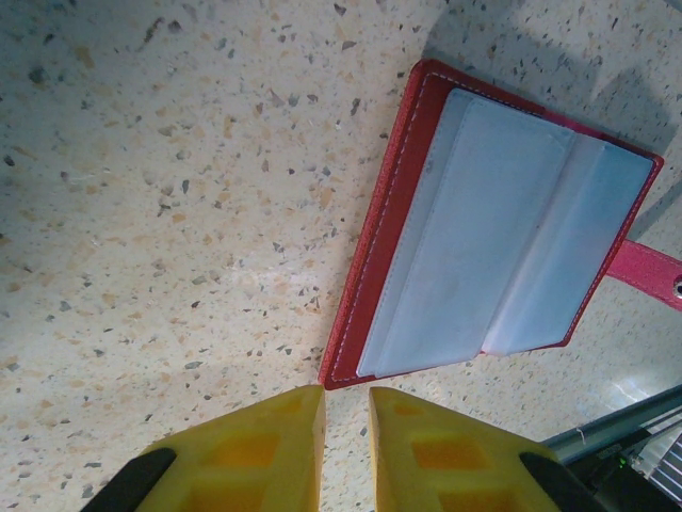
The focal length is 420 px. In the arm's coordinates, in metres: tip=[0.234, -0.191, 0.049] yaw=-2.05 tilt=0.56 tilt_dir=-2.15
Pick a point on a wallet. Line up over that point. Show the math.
Wallet: pixel (505, 203)
Spot straight below the gripper: (276, 315)
Error right in the image: about 0.080 m
Error up in the image: about 0.021 m
Image right, in the arm's axes = (cos(yaw), sin(yaw)) = (cos(-2.05), sin(-2.05)) = (-0.461, -0.887)
Image up, in the arm's axes = (-sin(yaw), cos(yaw)) = (0.887, -0.461)
Move = error right * image right + error up * image up = 0.080 * (-0.461, -0.887) + 0.021 * (0.887, -0.461) = (-0.018, -0.081) m
Goal = tip + move = (0.234, -0.191) + (-0.018, -0.081) = (0.216, -0.272) m
Length of the move = sqrt((-0.018)^2 + (-0.081)^2) = 0.083 m
Lined up before moving (within 0.02 m)? 0.083 >= 0.02, so no
